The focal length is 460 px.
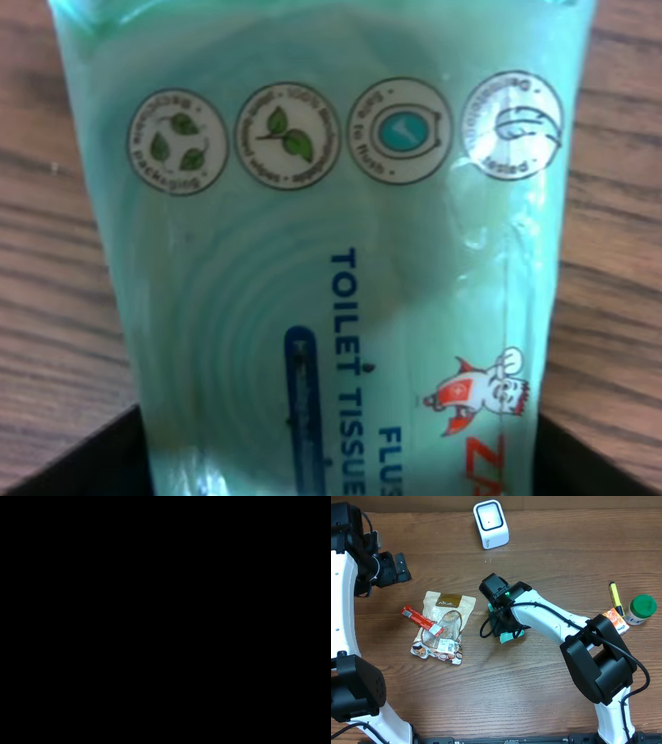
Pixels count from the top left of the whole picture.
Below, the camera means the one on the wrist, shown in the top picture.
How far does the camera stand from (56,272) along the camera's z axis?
0.088 metres

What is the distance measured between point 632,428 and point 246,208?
0.099 meters

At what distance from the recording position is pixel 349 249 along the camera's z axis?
0.061 metres

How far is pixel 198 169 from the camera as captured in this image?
6.0cm

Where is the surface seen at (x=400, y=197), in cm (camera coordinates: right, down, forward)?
(0.9, -0.7, 6.0)

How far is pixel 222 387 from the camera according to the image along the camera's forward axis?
0.065 m

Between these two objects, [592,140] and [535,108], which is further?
[592,140]

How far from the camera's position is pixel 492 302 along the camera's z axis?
63 mm

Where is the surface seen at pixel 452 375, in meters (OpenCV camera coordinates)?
(0.017, 0.018, 0.064)

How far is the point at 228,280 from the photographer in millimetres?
62

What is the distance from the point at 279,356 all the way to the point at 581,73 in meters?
0.069

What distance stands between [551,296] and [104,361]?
0.090m

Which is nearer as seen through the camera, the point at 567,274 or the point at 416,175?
the point at 416,175

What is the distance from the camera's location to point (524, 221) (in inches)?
2.46

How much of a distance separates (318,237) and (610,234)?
0.061 metres

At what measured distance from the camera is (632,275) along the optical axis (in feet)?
0.291
